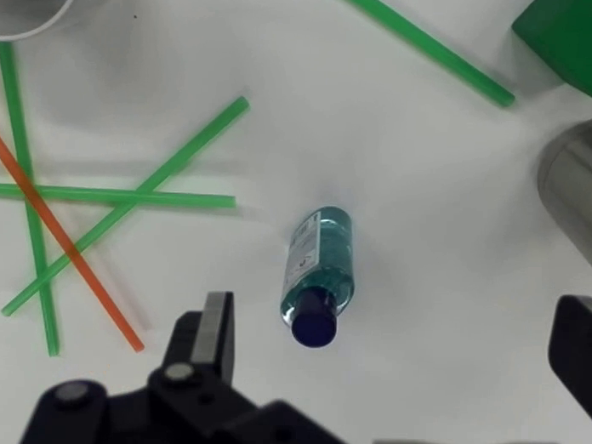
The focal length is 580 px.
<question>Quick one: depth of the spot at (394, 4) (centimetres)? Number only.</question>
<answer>34.2</answer>
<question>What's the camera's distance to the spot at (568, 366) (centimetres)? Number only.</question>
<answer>15.8</answer>
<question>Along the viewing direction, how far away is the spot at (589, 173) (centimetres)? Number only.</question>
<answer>30.7</answer>
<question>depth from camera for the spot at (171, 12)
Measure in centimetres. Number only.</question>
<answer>35.0</answer>
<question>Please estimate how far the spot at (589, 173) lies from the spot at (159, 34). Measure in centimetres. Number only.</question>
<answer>25.4</answer>
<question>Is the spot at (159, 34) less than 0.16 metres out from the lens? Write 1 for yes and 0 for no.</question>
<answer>0</answer>
